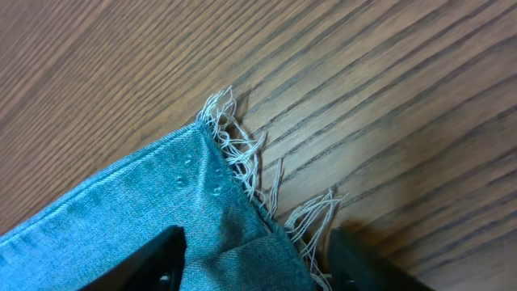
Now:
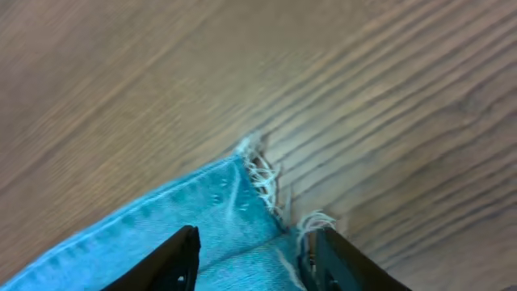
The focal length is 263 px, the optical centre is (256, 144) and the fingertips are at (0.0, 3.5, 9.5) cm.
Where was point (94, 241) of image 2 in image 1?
[40, 234]
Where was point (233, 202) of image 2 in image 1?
[202, 185]
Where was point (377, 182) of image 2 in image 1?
[401, 153]
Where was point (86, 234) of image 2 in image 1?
[29, 226]
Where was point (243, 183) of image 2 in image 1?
[213, 158]
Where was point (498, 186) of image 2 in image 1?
out of view
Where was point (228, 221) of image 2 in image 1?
[196, 209]
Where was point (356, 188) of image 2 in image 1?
[372, 161]
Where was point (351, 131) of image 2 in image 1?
[364, 82]
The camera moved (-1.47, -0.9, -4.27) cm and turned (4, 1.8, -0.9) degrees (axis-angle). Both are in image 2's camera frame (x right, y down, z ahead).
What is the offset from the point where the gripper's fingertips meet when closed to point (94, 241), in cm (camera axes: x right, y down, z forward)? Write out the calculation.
In image 1: (40, 234)
Lens distortion: small
With the camera's turn undone = (40, 234) rotated by (-4, -1.8, 0.9) degrees = (18, 254)
Shift in x = 18 − 94 = -76 px
Pixels from centre = 18 − 256 = -238 px
Depth = (focal length × move right − pixels from centre × move ahead) / shift = (263 × (-1.47) − (-238) × (-4.27)) / (-76) = (-386.61 − 1016.26) / (-76) = -1402.87 / (-76) = 18.5 cm
Right of the camera = (x − centre x) × depth / focal length = (94 − 256) × 18.5 / 263 = -11.4 cm
Down from the camera = (y − centre y) × depth / focal length = (241 − 144) × 18.5 / 263 = 6.8 cm
From the fingertips = (right, down, depth) − fingertips = (-11.4, 6.8, 18.5) − (0.0, 3.5, 9.5) = (-11.4, 3.3, 9.0) cm
Is that point where the fingertips would close? no
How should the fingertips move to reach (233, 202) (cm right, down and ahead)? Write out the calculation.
In image 1: (202, 185)
Lens distortion: small
With the camera's turn undone = (202, 185) rotated by (-4, -1.8, 0.9) degrees = (192, 203)
Shift in x = 192 − 233 = -41 px
Pixels from centre = 192 − 256 = -64 px
Depth = (focal length × move right − pixels from centre × move ahead) / shift = (263 × (-1.47) − (-64) × (-4.27)) / (-41) = (-386.61 − 273.28) / (-41) = -659.89 / (-41) = 16.1 cm
Right of the camera = (x − centre x) × depth / focal length = (233 − 256) × 16.1 / 263 = -1.4 cm
Down from the camera = (y − centre y) × depth / focal length = (202 − 144) × 16.1 / 263 = 3.6 cm
From the fingertips = (right, down, depth) − fingertips = (-1.4, 3.6, 16.1) − (0.0, 3.5, 9.5) = (-1.4, 0.1, 6.6) cm
Is that point where the fingertips would close? no
